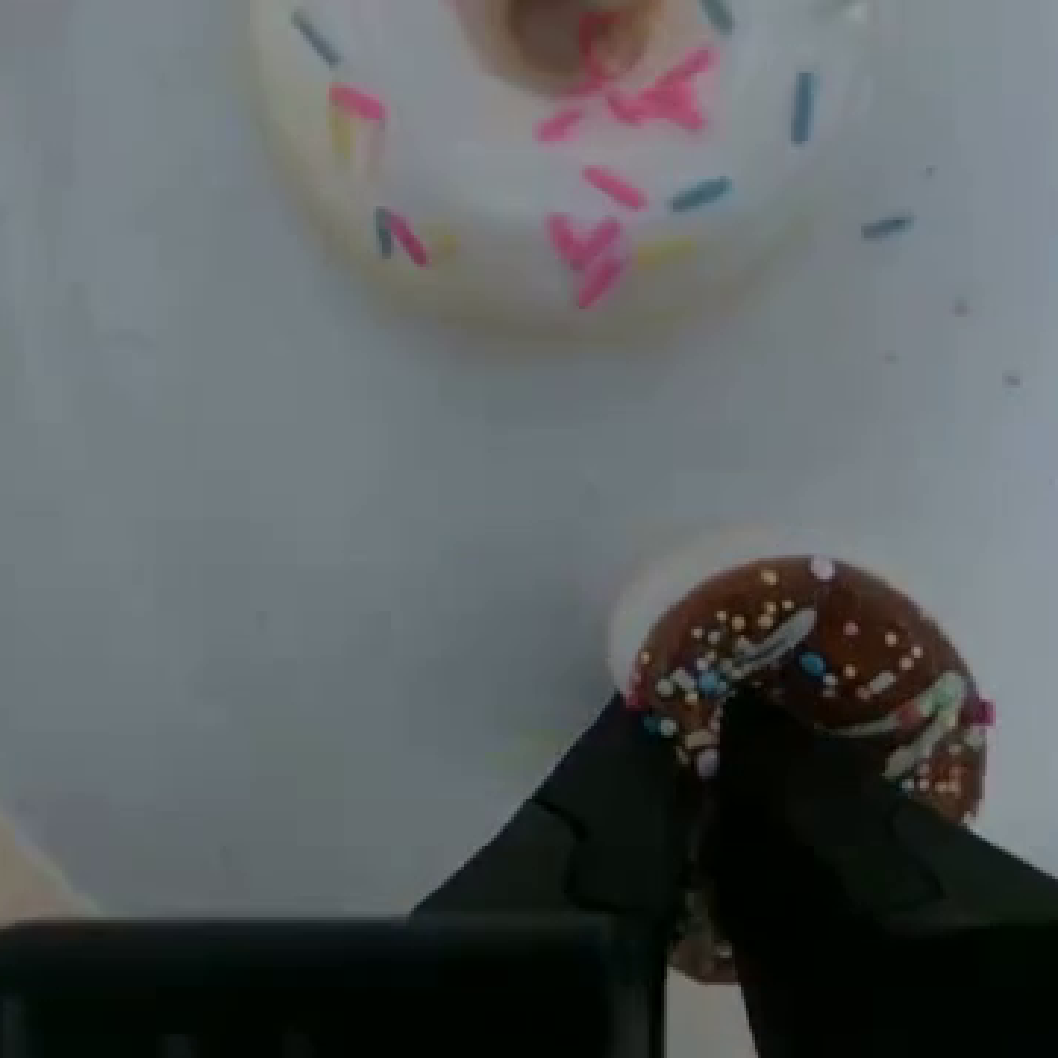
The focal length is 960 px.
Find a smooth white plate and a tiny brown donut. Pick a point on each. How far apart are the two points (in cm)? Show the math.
Smooth white plate: at (236, 530), depth ≈ 8.9 cm
Tiny brown donut: at (797, 630), depth ≈ 9.3 cm
Gap across the image ≈ 5.4 cm
Depth gap = 9.3 - 8.9 = 0.4 cm
Total distance = sqrt(gap across the image^2 + depth gap^2) = sqrt(5.4^2 + 0.4^2) = 5.4 cm
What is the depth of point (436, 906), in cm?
5.8
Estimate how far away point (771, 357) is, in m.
0.09
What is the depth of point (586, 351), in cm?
8.9
